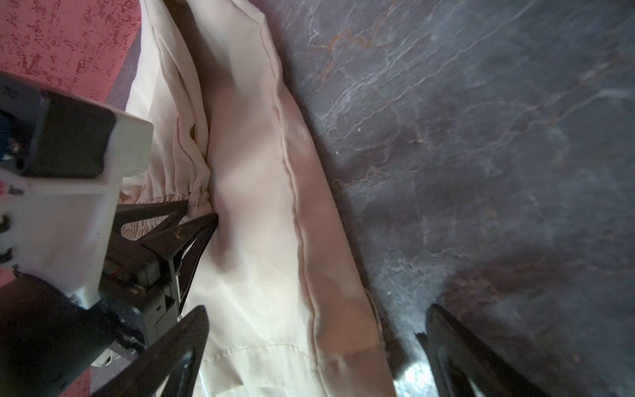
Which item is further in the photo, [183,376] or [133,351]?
[133,351]

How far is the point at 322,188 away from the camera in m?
0.138

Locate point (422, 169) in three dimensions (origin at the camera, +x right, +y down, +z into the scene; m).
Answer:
(0.053, -0.011, 0.108)

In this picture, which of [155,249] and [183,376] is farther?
[155,249]

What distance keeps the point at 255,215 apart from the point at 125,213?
0.093 m

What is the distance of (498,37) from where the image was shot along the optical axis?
0.092m

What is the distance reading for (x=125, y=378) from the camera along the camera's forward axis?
60 millimetres

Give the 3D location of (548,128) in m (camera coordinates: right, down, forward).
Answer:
(0.087, -0.022, 0.082)

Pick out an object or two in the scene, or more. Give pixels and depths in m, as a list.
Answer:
- beige shorts [257,206]: 0.170 m

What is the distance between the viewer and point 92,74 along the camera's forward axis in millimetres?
521

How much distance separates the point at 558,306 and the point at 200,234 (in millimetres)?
207

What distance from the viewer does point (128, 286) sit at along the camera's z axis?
0.121 meters

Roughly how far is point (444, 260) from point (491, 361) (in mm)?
41

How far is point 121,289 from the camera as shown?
0.119 meters

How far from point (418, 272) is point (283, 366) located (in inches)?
4.38

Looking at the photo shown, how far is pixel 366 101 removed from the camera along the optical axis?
0.127m

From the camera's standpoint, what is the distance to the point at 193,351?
0.084m
